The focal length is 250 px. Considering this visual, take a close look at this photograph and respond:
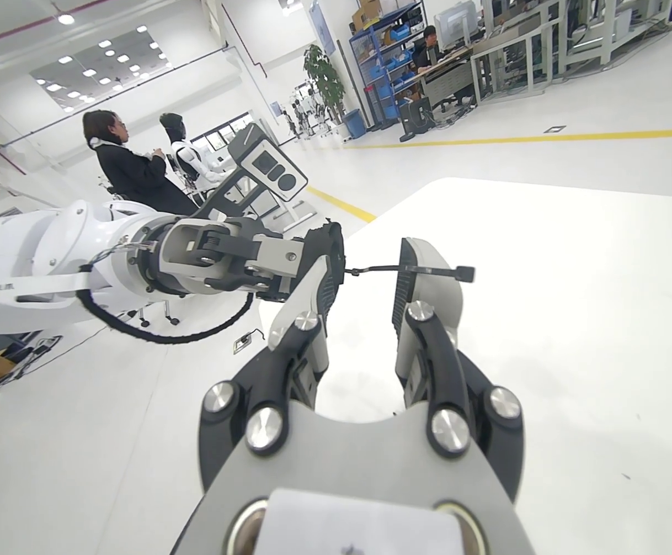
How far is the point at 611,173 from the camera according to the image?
4.085 ft

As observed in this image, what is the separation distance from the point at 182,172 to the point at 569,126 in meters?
3.573

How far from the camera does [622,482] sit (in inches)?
6.56

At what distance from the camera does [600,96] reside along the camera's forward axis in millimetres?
1836

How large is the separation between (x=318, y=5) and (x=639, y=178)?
5141 mm

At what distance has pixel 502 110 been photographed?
2.644 m

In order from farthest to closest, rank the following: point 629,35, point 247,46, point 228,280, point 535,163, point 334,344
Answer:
point 247,46 → point 629,35 → point 535,163 → point 334,344 → point 228,280

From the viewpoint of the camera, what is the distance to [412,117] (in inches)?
132.55

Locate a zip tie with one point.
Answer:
(373,269)

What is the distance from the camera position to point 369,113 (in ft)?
14.692

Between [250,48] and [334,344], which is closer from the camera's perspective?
[334,344]

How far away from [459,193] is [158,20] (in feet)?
24.489

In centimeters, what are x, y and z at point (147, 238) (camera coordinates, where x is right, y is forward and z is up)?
(-14.1, 20.1, 3.1)

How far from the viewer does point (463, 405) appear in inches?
2.43

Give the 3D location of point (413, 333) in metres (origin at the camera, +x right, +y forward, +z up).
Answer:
(0.027, 0.083, -0.019)

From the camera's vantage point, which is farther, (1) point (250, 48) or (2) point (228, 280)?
(1) point (250, 48)

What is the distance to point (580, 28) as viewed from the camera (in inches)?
88.78

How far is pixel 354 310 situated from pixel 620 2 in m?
4.270
